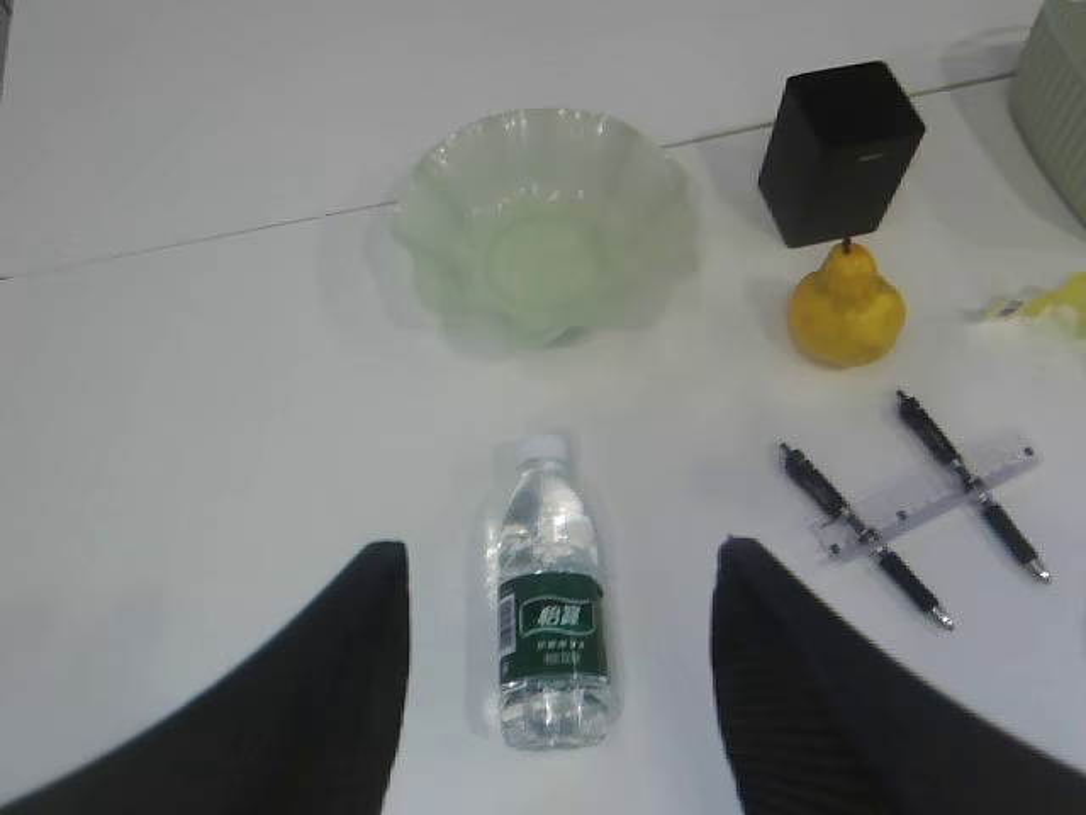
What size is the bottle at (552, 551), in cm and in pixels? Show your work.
Real size ~ 17.9 cm
Edges: (551, 437), (555, 747)
Size in pixels = sqrt((555 - 551)**2 + (747 - 437)**2) = 310 px
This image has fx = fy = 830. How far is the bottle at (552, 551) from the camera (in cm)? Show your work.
Distance from the camera = focal length * real size / size in pixels = 830 * 17.9 / 310 = 47.9 cm
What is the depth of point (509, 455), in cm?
56.9
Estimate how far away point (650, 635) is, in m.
0.50
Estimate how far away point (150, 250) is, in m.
0.67
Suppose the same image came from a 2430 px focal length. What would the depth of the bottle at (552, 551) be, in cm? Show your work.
Distance from the camera = focal length * real size / size in pixels = 2430 * 17.9 / 310 = 140.3 cm
